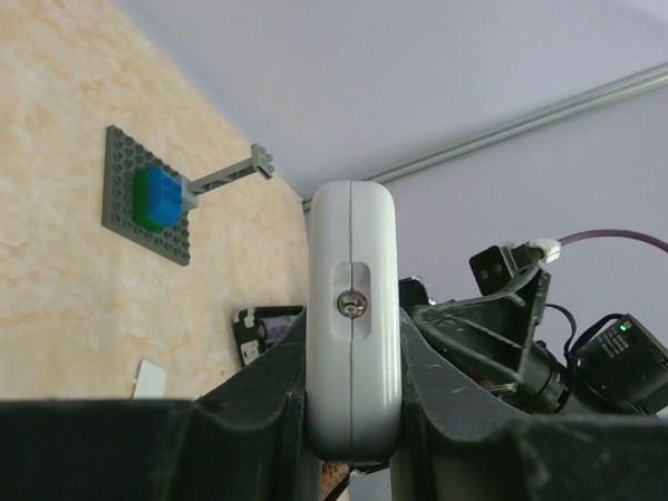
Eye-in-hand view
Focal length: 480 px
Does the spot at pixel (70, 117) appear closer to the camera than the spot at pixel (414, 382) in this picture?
nope
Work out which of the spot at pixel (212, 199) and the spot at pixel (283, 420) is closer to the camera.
the spot at pixel (283, 420)
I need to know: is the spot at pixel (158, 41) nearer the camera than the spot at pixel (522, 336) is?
nope
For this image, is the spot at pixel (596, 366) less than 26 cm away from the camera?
nope
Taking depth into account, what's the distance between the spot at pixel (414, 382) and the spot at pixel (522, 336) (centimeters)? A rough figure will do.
26 cm
